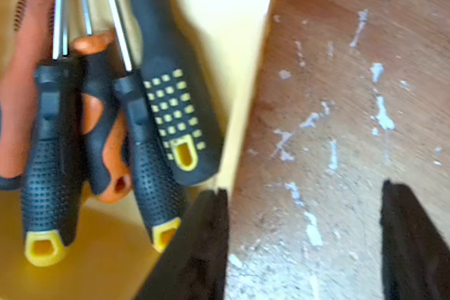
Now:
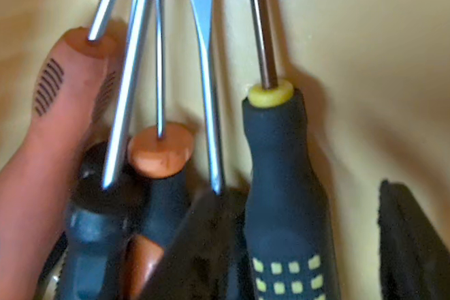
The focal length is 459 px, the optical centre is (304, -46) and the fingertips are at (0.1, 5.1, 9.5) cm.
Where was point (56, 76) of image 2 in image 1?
[22, 5]
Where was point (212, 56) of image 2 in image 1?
out of view
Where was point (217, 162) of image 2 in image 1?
[127, 49]
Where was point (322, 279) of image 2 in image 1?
[185, 84]
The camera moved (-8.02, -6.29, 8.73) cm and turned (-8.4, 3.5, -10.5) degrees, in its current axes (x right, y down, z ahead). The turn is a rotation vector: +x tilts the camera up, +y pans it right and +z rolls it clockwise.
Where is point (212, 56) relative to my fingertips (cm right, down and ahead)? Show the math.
Same point in image 1: out of view, so can't triangulate
Estimated depth: about 14.4 cm
Right of the camera: about -2.9 cm
Down from the camera: about 3.0 cm
Offset = (right, down, depth) - fingertips = (-2.9, 3.0, 14.4) - (0.1, 5.1, 9.5) = (-3.0, -2.1, 4.9) cm
If I closed now, would that point be between the fingertips? no
